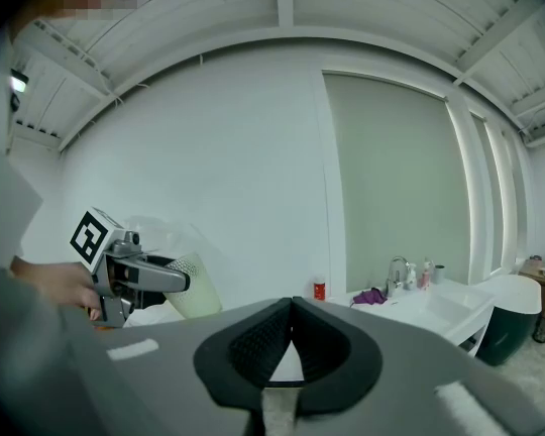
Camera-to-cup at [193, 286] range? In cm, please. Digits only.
19.3
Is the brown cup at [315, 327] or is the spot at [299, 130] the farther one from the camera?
can't see any brown cup
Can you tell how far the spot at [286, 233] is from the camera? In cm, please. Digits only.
81.2
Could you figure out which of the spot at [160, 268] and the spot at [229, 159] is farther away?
spot at [229, 159]
